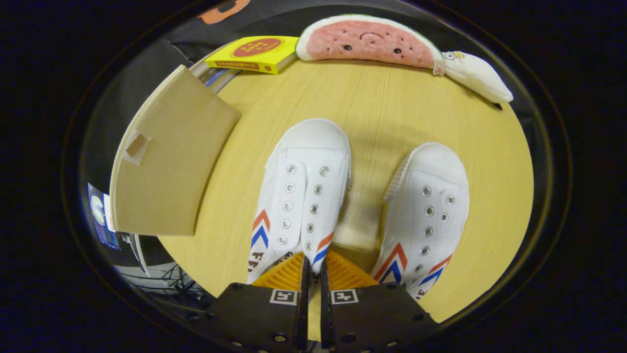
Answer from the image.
Of the two, the surface at (326,272) and the surface at (410,105), the one nearest the camera is the surface at (326,272).
Along the optical axis, the table at pixel (382,112) is offset behind the surface at (339,219) by 0.029 m.
Comparing how far the surface at (199,133) and the surface at (346,251) are from the camera, the farther is the surface at (199,133).
